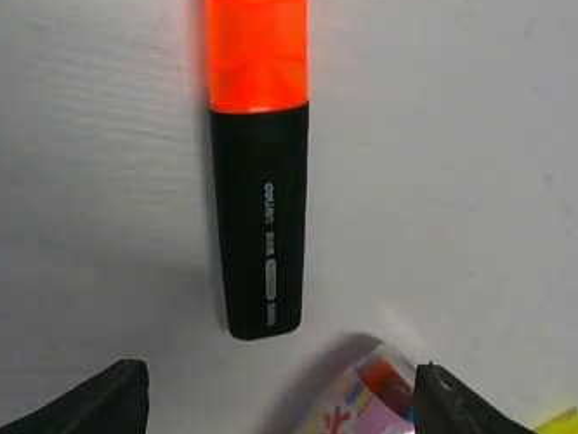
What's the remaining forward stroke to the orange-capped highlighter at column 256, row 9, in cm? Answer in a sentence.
Ignoring sideways offset, the orange-capped highlighter is ahead of the fingertips along the gripper's pointing direction by 7.8 cm.
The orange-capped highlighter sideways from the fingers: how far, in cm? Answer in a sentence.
Taken left-right from the claw, the orange-capped highlighter is located 0.7 cm to the left.
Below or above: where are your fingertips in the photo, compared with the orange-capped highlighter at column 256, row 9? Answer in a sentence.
The fingertips appear below the orange-capped highlighter at column 256, row 9 in the photo.
